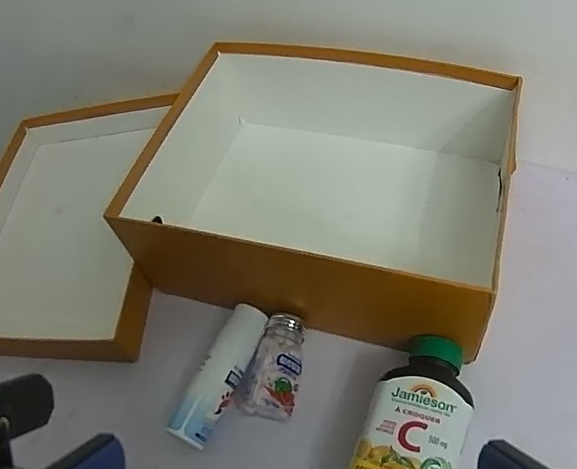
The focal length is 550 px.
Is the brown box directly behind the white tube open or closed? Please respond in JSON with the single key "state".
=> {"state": "open"}
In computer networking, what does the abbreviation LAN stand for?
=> Local area network
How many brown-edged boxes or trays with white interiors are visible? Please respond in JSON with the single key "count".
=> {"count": 2}
Please identify which of the white tube at pixel (215, 385) and the point at (447, 405) is nearest the camera.
=> The point at (447, 405).
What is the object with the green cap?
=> It is a bottle of Jamieson vitamin C.
